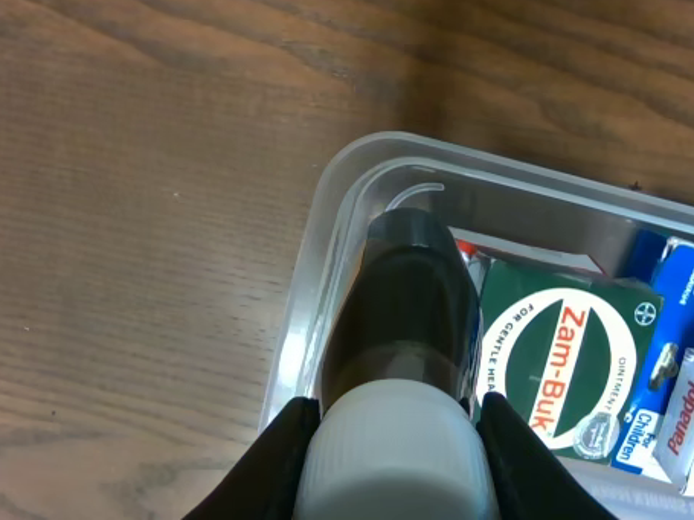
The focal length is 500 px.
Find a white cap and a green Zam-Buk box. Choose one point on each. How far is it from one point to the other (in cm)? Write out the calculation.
White cap: pixel (395, 461), depth ≈ 6.9 cm
Green Zam-Buk box: pixel (568, 320), depth ≈ 16.0 cm
Gap in the image plane ≈ 5.8 cm
Depth gap = 16.0 − 6.9 = 9.1 cm
Distance = √(gap in the image plane² + depth gap²) = √(5.8² + 9.1²) = 10.8 cm
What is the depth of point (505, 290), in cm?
15.9
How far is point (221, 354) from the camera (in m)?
0.238
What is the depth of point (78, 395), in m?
0.244
